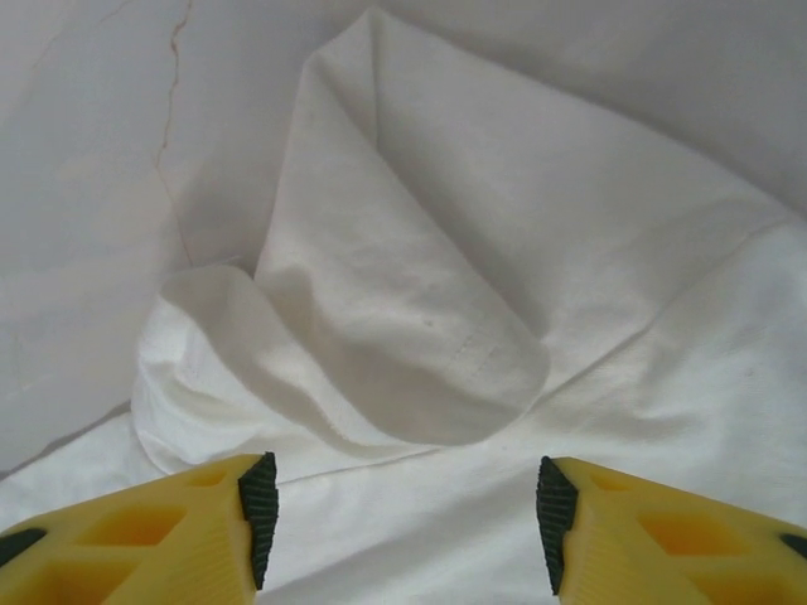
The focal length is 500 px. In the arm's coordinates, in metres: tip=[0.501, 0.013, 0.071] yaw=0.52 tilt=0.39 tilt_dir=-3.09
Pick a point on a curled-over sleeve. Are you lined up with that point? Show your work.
Curled-over sleeve: at (404, 315)
Spot straight below the gripper: (468, 376)
Gap right in the picture ≈ -0.019 m
Gap up in the picture ≈ 0.015 m
Picture right, in the arm's axes = (cos(yaw), sin(yaw)) = (cos(0.52), sin(0.52)) = (0.868, 0.497)
Picture up, in the arm's axes = (-sin(yaw), cos(yaw)) = (-0.497, 0.868)
Move = gap right × picture right + gap up × picture up = -0.019 × (0.868, 0.497) + 0.015 × (-0.497, 0.868) = (-0.024, 0.004) m
New position = tip + move = (0.501, 0.013) + (-0.024, 0.004) = (0.477, 0.017) m
Distance to move = √((-0.024)² + 0.004²) = 0.024 m
Lined up (within 0.02 m)? 0.024 ≥ 0.02, so no
